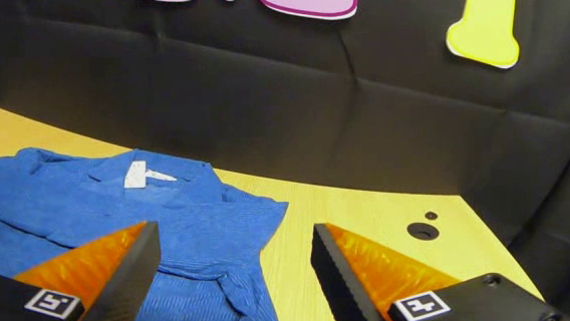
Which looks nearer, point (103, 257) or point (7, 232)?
point (103, 257)

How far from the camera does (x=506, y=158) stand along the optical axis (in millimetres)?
560

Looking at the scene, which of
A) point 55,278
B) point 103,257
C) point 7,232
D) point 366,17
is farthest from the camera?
point 366,17

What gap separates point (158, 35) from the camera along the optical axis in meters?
0.453

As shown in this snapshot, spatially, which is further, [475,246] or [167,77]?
[167,77]

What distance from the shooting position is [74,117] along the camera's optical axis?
557mm

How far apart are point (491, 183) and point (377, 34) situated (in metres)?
0.442

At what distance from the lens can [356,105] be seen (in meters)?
0.510

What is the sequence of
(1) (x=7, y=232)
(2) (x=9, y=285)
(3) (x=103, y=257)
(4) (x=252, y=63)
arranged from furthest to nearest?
1. (4) (x=252, y=63)
2. (1) (x=7, y=232)
3. (3) (x=103, y=257)
4. (2) (x=9, y=285)

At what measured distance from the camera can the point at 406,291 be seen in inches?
3.77

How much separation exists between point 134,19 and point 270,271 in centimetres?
47.6

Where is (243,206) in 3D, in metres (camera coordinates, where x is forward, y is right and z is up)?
(0.449, -0.056, -0.075)

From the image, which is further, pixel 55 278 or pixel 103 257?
pixel 103 257

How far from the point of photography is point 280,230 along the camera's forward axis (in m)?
0.444

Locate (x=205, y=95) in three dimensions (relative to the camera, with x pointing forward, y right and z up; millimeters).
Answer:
(513, -133, 121)

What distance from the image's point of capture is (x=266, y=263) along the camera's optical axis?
374mm

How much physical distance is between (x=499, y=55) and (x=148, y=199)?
63.2 centimetres

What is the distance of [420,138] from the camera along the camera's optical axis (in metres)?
0.542

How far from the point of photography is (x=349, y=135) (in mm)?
543

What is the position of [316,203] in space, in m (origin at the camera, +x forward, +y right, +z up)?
(0.530, 0.053, -0.082)

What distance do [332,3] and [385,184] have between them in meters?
0.382

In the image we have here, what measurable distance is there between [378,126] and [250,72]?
24.0 cm

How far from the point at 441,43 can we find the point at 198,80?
1.344ft
